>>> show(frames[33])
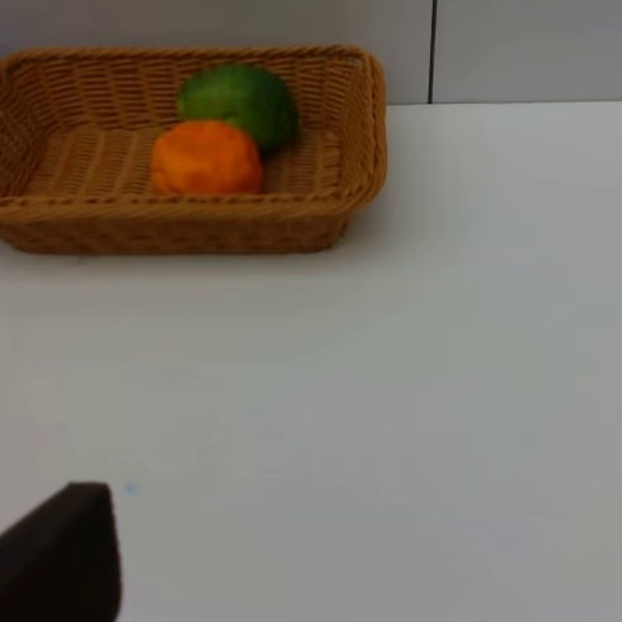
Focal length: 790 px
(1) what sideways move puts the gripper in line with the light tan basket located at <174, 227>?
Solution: The off-center distance of the light tan basket located at <174, 227> from the gripper centerline is 0.120 m to the left.
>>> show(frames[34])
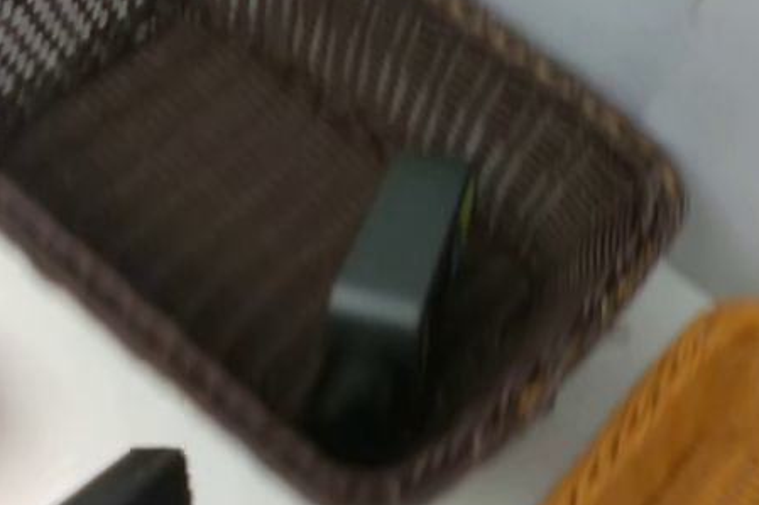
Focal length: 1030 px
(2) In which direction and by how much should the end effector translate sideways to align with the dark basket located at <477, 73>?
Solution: Measured sideways from the fingers, the position of the dark basket located at <477, 73> is 0.008 m to the left.
